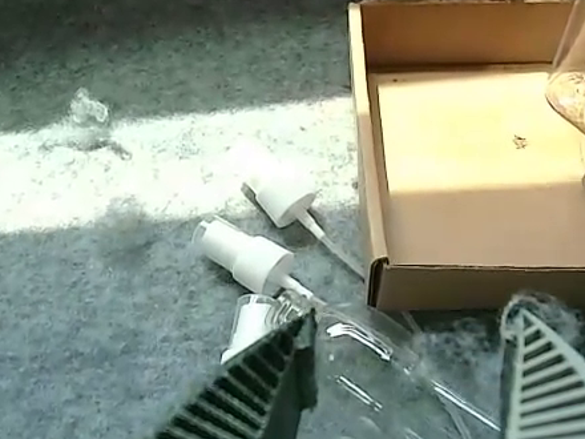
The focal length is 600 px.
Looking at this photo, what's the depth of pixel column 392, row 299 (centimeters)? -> Around 23.9 centimeters
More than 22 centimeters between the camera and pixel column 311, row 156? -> Yep
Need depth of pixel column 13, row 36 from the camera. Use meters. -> Around 0.361 meters
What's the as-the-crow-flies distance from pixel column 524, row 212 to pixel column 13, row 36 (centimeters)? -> Around 29.9 centimeters
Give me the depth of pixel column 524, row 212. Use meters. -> Around 0.272 meters
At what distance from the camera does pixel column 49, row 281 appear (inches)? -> Around 10.6 inches
